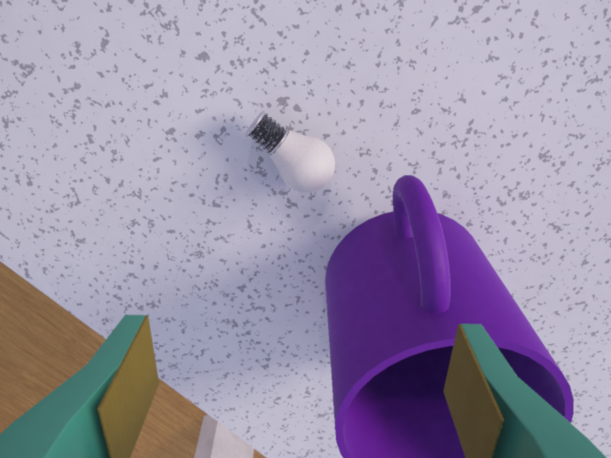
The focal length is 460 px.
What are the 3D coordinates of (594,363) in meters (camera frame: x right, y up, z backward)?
(0.176, -0.082, -0.281)

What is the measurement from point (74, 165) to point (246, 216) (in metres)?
0.085

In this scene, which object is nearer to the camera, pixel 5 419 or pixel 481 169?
pixel 481 169

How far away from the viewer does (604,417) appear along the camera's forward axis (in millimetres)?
304

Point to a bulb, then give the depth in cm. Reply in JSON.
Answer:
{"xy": [294, 155], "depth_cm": 19.6}

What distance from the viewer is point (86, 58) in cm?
19.8

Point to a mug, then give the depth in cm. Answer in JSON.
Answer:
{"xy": [409, 325], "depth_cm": 16.0}

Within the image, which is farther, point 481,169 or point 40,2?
point 481,169

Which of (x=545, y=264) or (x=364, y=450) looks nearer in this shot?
(x=364, y=450)

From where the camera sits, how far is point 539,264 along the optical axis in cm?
24.8

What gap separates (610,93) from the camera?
0.205m

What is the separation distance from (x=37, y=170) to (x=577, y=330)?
0.304 m

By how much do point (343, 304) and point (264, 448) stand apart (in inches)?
6.89

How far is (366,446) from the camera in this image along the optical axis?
7.62 inches

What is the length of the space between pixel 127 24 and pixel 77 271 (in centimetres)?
13.2

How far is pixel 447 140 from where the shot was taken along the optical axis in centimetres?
21.5

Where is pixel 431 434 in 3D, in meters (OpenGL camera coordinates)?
(0.058, -0.094, -0.212)

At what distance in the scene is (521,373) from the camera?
19.9cm

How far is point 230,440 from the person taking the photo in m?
1.516
